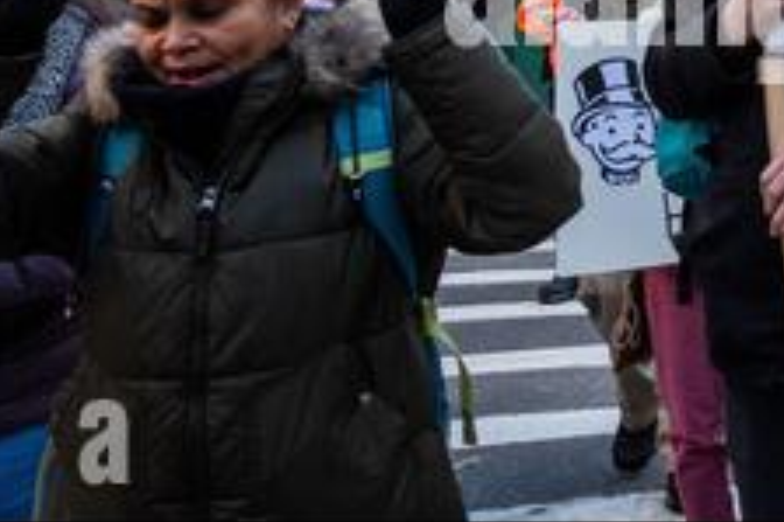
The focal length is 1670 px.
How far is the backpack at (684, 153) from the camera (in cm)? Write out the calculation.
Edge pixels: (681, 120), (682, 199)
True size ≈ 14.8 cm
Size in pixels = √((682 − 681)² + (199 − 120)²) = 79 px
Distance from the camera = focal length × true size / size in pixels = 1670 × 14.8 / 79 = 312.9 cm
